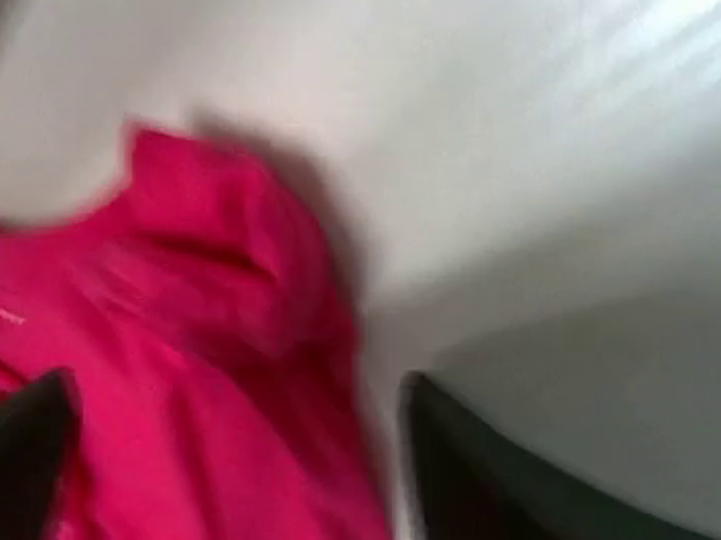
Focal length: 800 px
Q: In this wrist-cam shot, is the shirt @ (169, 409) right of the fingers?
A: No
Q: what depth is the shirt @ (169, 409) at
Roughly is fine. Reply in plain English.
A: About 18 centimetres from the camera.
